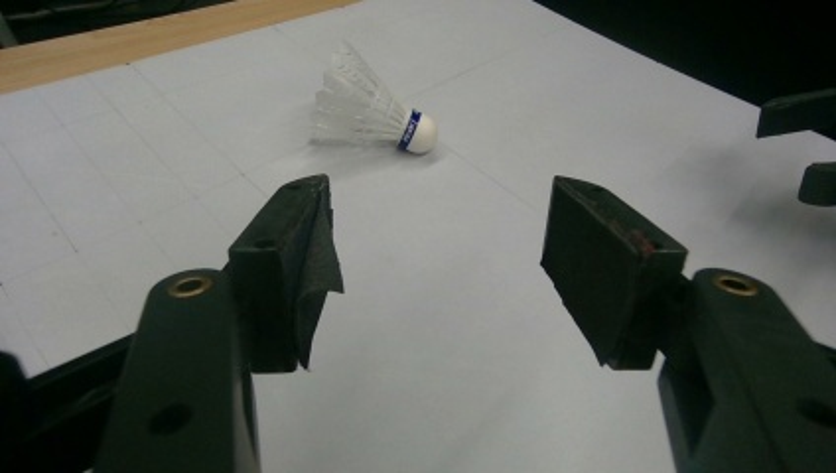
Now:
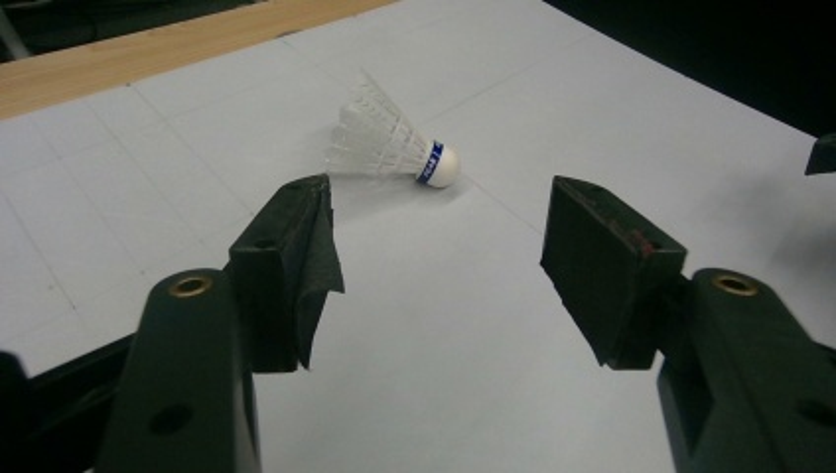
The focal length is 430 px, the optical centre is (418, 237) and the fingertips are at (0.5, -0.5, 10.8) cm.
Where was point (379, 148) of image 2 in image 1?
[361, 116]
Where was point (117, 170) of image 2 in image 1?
[117, 136]
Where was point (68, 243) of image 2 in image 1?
[70, 197]
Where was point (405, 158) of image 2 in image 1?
[386, 126]
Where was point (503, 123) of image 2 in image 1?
[481, 100]
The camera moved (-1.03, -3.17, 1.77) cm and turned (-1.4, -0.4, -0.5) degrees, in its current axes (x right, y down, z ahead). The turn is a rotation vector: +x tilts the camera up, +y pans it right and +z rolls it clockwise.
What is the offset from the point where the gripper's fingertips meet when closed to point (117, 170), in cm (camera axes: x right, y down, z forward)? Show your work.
Match in image 1: (117, 136)
Lens distortion: small
Without the rotation = (117, 136) rotated by (1.4, 0.4, 0.5) degrees = (121, 123)
Disparity in y = 123 - 170 = -47 px
Pixels from centre = 123 - 237 = -114 px
Depth = (focal length × move down - pixels from centre × move ahead) / disparity = (430 × (-3.17) - (-114) × 1.77) / (-47) = (-1363.1 - (-201.78)) / (-47) = -1161.32 / (-47) = 24.7 cm
Right of the camera ≈ -17.5 cm
Down from the camera ≈ -3.9 cm
From the fingertips = (right, down, depth) - fingertips = (-17.5, -3.9, 24.7) - (0.5, -0.5, 10.8) = (-18.0, -3.4, 13.9) cm
Between the fingers? no
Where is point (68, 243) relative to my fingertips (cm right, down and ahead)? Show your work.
Match in image 1: (70, 197)
Lens distortion: small
Without the rotation = (70, 197) rotated by (1.4, 0.4, 0.5) degrees = (74, 184)
Disparity in y = 184 - 243 = -59 px
Pixels from centre = 184 - 237 = -53 px
Depth = (focal length × move down - pixels from centre × move ahead) / disparity = (430 × (-3.17) - (-53) × 1.77) / (-59) = (-1363.1 - (-93.81)) / (-59) = -1269.29 / (-59) = 21.5 cm
Right of the camera ≈ -17.8 cm
Down from the camera ≈ 0.3 cm
From the fingertips = (right, down, depth) - fingertips = (-17.8, 0.3, 21.5) - (0.5, -0.5, 10.8) = (-18.3, 0.8, 10.7) cm
Between the fingers? no
